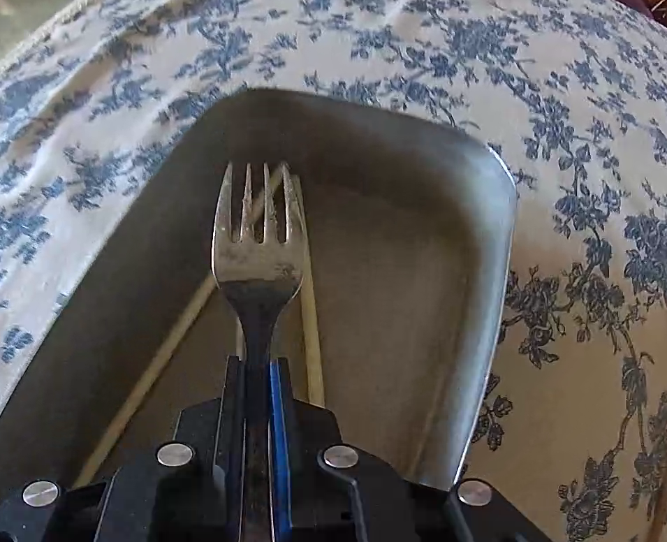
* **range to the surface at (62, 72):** 27.3 cm.
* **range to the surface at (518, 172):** 21.7 cm.
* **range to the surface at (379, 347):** 16.3 cm.
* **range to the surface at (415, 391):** 15.4 cm.
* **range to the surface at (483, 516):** 6.6 cm.
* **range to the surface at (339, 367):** 15.8 cm.
